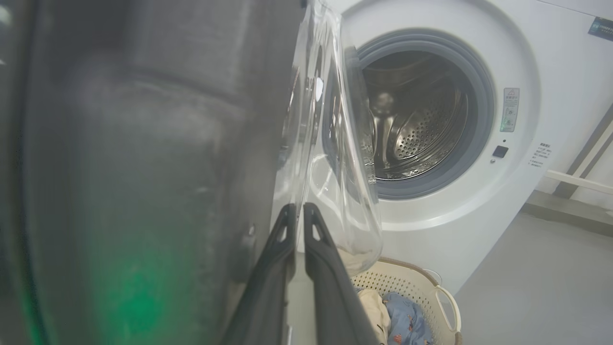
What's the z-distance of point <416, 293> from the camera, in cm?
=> 60.5
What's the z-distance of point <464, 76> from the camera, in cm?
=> 41.6
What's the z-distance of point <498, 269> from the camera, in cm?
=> 85.9
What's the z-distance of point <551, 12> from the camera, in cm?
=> 33.8
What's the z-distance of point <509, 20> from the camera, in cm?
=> 35.9
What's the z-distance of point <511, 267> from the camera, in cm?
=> 87.6
